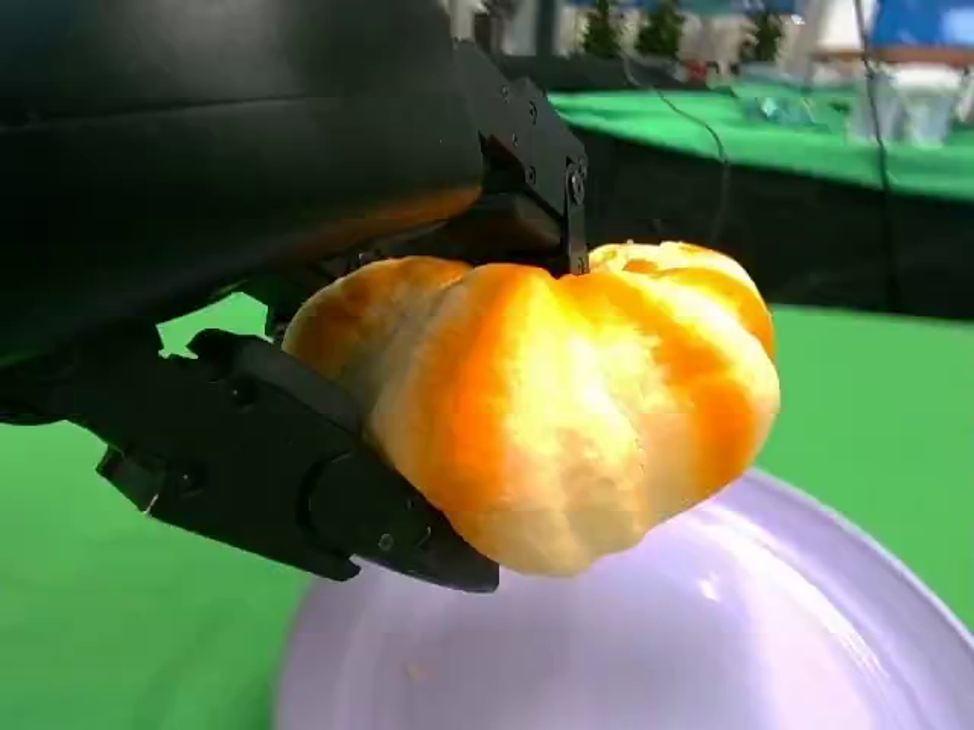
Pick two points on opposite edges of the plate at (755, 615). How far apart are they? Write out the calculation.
True size ~ 19.5 cm
Opposite edges: (306, 600), (936, 600)
Size in pixels = 936 - 306 = 630 px
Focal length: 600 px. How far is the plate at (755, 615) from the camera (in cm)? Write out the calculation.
Depth = focal length * true size / size in pixels = 600 * 19.5 / 630 = 18.6 cm
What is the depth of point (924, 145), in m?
0.673
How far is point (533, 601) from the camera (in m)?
0.203
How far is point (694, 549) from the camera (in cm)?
22.3
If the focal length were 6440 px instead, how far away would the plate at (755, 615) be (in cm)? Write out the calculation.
Depth = focal length * true size / size in pixels = 6440 * 19.5 / 630 = 199.3 cm
